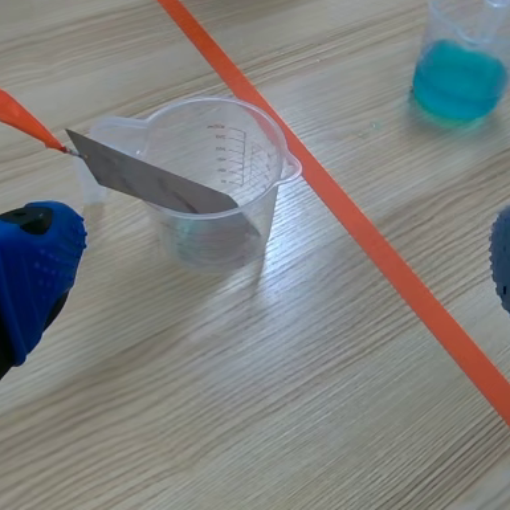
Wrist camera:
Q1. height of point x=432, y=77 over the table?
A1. 1.4 inches

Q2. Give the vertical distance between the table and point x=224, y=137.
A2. 2.4 inches

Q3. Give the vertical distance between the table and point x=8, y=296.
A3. 9.2 inches

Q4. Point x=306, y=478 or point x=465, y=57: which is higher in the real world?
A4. Point x=465, y=57

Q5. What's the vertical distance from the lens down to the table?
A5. 12.6 inches

